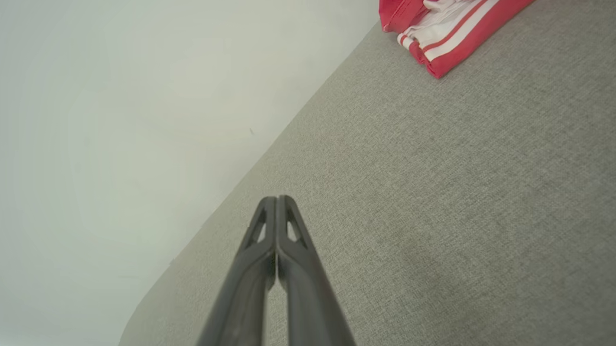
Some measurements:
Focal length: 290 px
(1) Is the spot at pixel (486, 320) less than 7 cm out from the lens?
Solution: No
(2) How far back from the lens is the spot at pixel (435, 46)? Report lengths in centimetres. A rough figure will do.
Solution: 25 cm from the camera.
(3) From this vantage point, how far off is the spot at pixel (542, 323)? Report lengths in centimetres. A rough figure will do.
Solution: The camera is 12 cm from the spot at pixel (542, 323).
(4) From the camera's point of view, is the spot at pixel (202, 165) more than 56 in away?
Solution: No
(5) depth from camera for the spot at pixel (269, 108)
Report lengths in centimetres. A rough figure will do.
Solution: It's roughly 61 cm from the lens.
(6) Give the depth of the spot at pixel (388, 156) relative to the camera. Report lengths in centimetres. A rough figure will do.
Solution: I'd estimate 25 cm.
